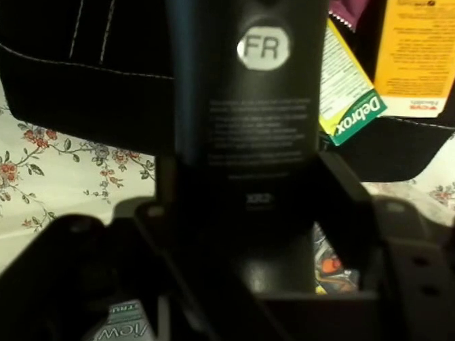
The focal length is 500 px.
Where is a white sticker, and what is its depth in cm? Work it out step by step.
Pixel: (265, 42)
Endpoints: (236, 48), (289, 48)
Size in the image = 289 − 236 = 53 px
True size ≈ 1.5 cm
Depth = focal length × true size ÷ size in the image = 500 × 1.5 ÷ 53 = 14.2 cm
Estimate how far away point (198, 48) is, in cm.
13.9
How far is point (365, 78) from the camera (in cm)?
34.4
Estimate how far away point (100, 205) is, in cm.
48.9
